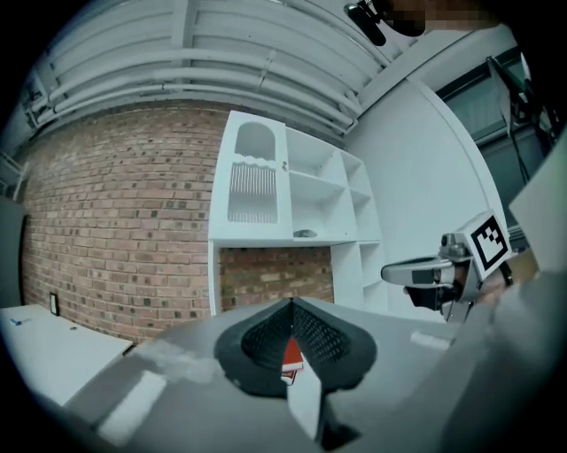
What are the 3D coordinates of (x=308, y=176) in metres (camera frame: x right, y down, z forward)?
(0.104, -0.268, 0.627)

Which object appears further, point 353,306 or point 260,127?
point 353,306

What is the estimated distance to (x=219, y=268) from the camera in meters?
0.642

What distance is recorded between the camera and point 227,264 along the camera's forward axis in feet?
2.178

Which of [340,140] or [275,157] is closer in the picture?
[275,157]

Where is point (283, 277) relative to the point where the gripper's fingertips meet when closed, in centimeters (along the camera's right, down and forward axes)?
(-3.1, 23.0, 67.0)

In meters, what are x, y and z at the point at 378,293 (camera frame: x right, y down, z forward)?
(0.619, 0.429, 0.757)

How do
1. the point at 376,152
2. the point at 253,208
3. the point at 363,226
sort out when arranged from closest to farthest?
the point at 253,208
the point at 363,226
the point at 376,152

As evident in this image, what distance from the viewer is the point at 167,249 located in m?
0.547

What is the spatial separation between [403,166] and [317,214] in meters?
0.848

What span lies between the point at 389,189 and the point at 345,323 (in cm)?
128.3

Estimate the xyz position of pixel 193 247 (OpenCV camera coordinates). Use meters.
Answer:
(-0.490, 0.087, 0.609)

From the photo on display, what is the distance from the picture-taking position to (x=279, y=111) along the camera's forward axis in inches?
41.84

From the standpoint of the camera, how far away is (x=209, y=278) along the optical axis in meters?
0.368

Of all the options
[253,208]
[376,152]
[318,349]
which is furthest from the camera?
[376,152]

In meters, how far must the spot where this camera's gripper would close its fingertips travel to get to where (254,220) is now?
0.388

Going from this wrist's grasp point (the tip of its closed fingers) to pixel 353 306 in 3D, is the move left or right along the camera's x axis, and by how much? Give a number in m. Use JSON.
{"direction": "right", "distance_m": 0.372}

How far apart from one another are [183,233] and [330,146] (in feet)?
3.331

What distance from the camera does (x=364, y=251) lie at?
2.895ft

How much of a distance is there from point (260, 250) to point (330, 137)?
57.66 inches

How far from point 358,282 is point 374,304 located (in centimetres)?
34.0

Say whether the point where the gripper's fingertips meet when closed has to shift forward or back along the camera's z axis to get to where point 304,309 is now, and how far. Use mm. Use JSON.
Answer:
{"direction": "back", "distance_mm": 23}

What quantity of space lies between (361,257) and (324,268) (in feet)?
0.956

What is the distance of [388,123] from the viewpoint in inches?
34.31

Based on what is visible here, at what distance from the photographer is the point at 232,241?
1.454 ft

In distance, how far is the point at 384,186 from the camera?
99.5 centimetres

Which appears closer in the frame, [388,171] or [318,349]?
[318,349]
